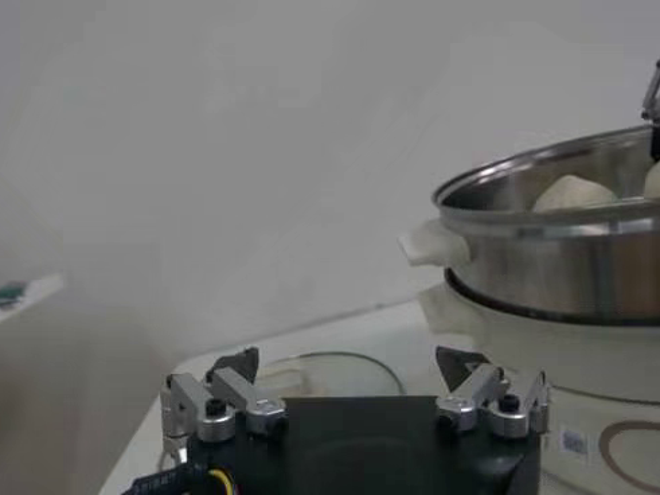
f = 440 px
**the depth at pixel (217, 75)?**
It's roughly 65.2 cm from the lens.

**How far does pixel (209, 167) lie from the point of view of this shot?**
It's about 68.5 cm away.

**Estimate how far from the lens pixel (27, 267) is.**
It's roughly 71.3 cm from the lens.

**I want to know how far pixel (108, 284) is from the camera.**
About 72.5 cm.

